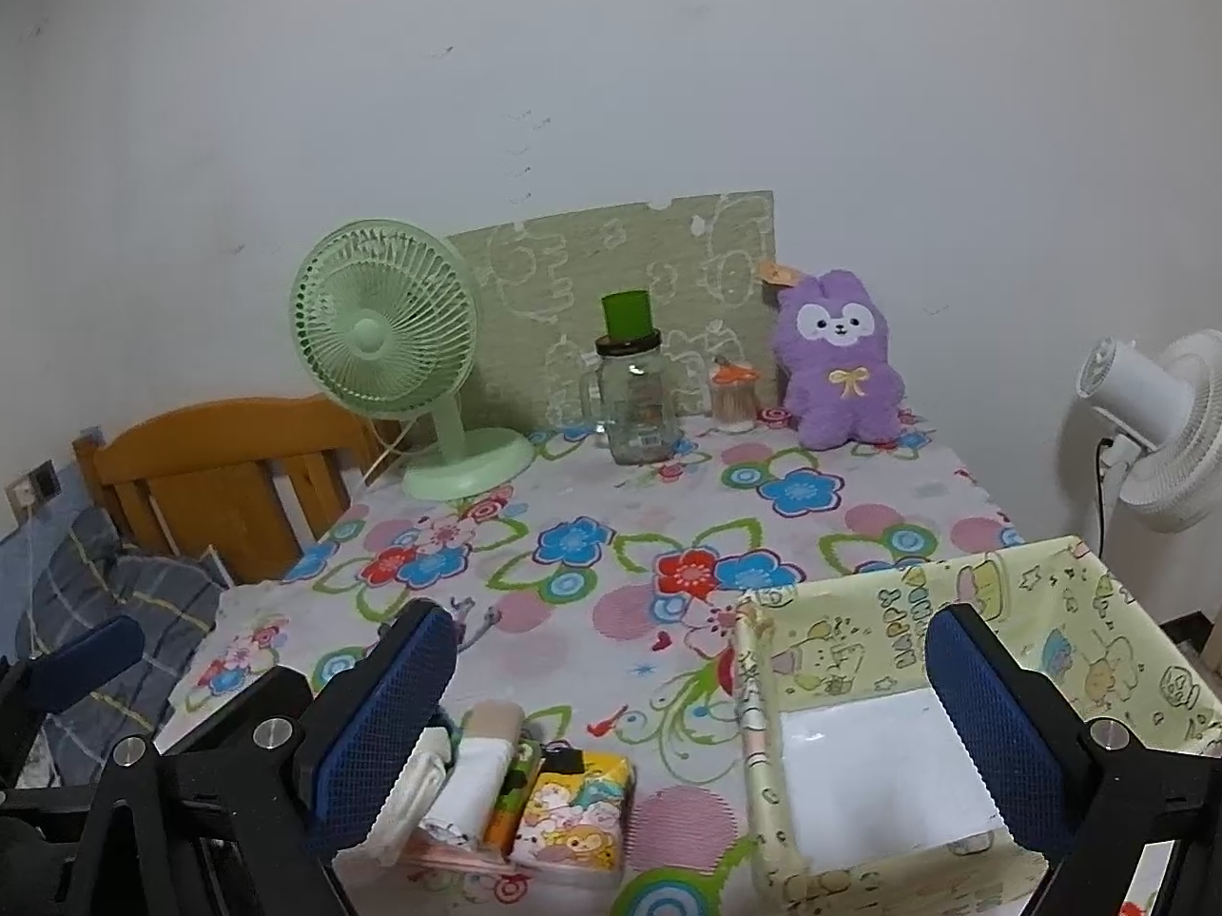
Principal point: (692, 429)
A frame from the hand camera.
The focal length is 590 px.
Find the purple plush bunny in the camera frame (x right, y forward, z up) and report its coordinates in metres.
(0.167, 0.616, 0.053)
In the camera's frame, with x right, y forward, z up, what is the (x, y, z) position of the green lid in metres?
(-0.065, 0.604, 0.137)
